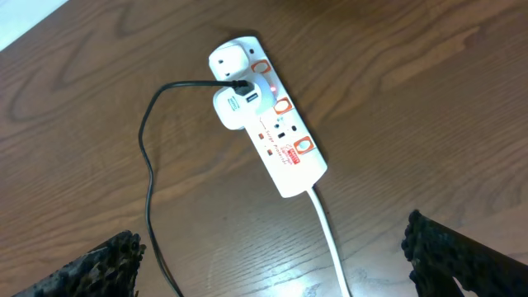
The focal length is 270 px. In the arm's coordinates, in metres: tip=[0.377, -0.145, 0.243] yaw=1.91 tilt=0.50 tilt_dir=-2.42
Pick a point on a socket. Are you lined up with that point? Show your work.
Socket: at (268, 115)
Going straight down, the gripper lands at: (300, 183)
Gap right in the image ≈ -0.038 m
Gap up in the image ≈ 0.080 m
Image right, in the arm's axes = (cos(yaw), sin(yaw)) = (cos(1.91), sin(1.91)) = (-0.333, 0.943)
Image up, in the arm's axes = (-sin(yaw), cos(yaw)) = (-0.943, -0.333)
Move = gap right × image right + gap up × image up = -0.038 × (-0.333, 0.943) + 0.080 × (-0.943, -0.333) = (-0.063, -0.062) m
Target = tip + move = (0.377, -0.145) + (-0.063, -0.062) = (0.314, -0.207) m
Distance to move = √((-0.063)² + (-0.062)²) = 0.088 m
Lined up (within 0.02 m)? 0.088 ≥ 0.02, so no
